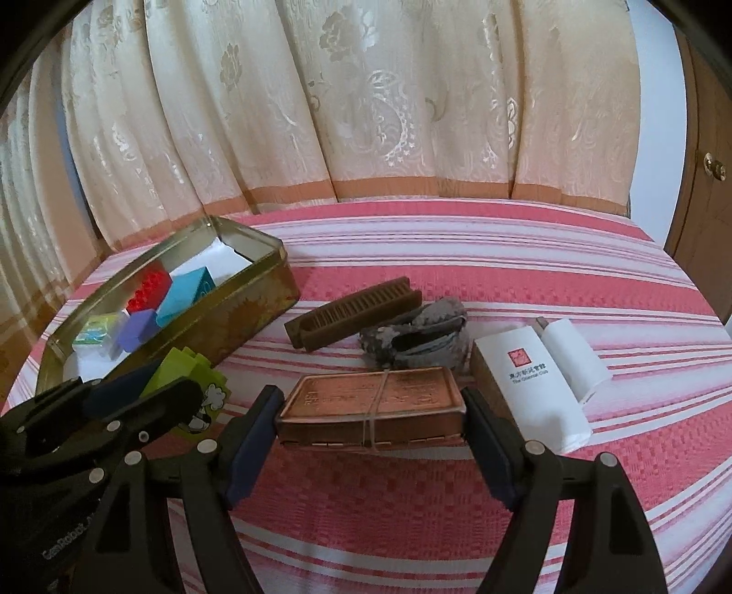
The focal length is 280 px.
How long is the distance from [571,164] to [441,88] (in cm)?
22.7

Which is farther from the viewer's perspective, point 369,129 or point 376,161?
point 376,161

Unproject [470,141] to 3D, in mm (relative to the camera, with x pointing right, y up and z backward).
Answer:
(142, 243, -322)

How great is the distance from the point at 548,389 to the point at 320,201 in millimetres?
395

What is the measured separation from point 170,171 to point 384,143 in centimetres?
37.5

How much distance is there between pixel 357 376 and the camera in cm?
12.2

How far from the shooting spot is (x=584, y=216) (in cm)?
31.9

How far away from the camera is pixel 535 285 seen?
216 mm

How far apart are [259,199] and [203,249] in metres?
0.154

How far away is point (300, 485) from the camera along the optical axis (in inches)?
4.77

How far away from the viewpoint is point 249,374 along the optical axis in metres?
0.178

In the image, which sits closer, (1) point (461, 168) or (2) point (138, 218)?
(1) point (461, 168)

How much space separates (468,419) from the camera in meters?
0.094

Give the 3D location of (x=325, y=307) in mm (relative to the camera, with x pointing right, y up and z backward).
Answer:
(-32, 5, -198)

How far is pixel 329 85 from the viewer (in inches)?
11.22

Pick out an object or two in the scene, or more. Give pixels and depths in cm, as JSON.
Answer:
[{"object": "red striped bedspread", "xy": [458, 503], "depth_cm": 10.7}, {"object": "copper-coloured flat case", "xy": [373, 407], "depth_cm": 9.8}, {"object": "white charger", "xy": [572, 357], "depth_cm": 11.7}, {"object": "white paper box", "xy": [531, 389], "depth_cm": 11.9}, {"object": "crumpled grey cloth", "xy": [417, 338], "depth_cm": 14.4}, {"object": "brown comb", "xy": [352, 315], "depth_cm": 18.9}]

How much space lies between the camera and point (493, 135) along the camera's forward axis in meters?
0.305

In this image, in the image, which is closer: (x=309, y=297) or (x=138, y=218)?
(x=309, y=297)
